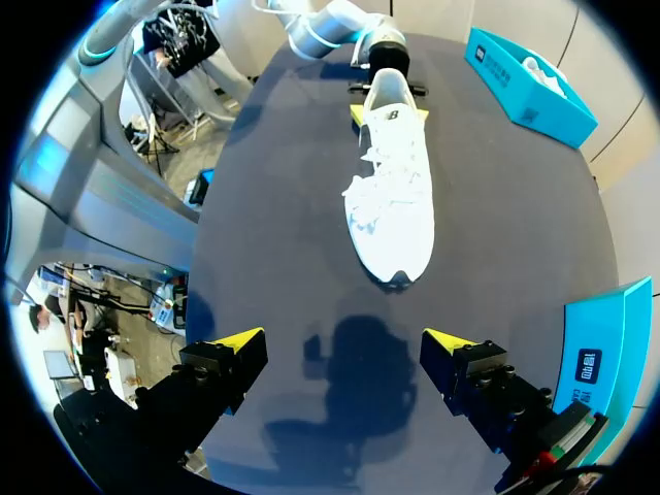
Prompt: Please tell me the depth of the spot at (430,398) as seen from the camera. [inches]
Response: 8.7

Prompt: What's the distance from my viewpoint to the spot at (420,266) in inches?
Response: 8.6

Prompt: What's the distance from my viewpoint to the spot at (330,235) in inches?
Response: 11.4

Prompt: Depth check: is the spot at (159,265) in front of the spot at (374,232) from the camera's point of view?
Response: no

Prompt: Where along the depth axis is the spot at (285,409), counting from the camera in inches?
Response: 9.2

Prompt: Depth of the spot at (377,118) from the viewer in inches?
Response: 9.1

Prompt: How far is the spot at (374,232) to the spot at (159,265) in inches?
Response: 28.0

